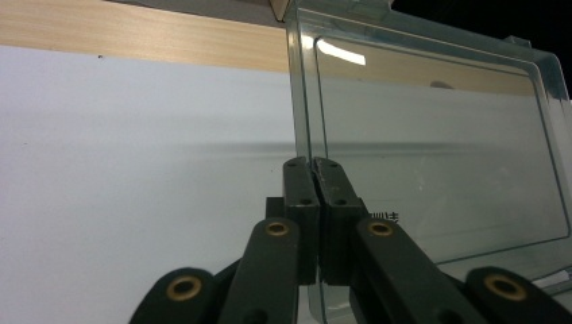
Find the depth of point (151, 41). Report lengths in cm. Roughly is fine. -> 23 centimeters.
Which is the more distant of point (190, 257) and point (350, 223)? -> Point (190, 257).
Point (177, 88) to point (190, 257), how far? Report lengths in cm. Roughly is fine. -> 11 centimeters.
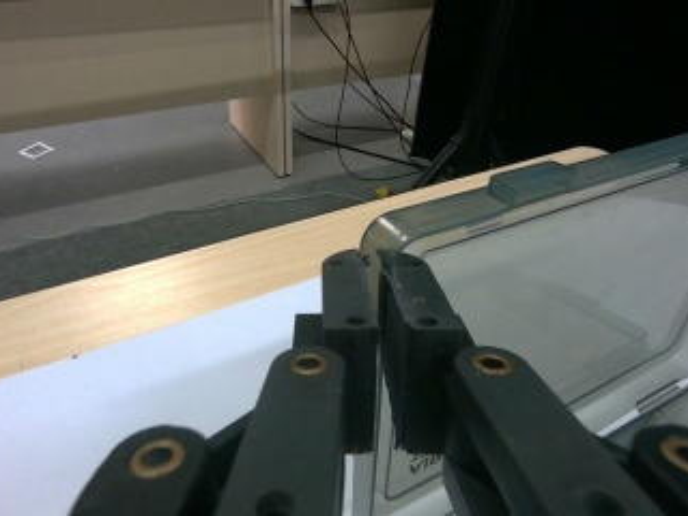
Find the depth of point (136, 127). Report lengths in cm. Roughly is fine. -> 200 centimeters.
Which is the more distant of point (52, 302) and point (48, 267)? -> Point (48, 267).
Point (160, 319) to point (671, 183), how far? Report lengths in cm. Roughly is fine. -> 30 centimeters.
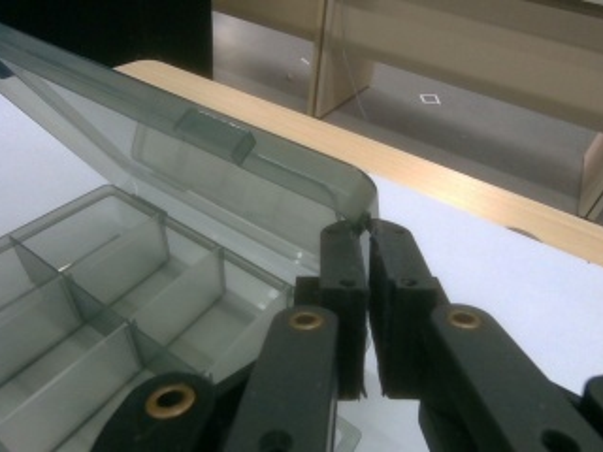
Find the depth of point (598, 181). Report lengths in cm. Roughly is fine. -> 139 centimeters.
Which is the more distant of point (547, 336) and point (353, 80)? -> Point (353, 80).
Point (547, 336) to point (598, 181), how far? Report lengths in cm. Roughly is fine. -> 146 centimeters.
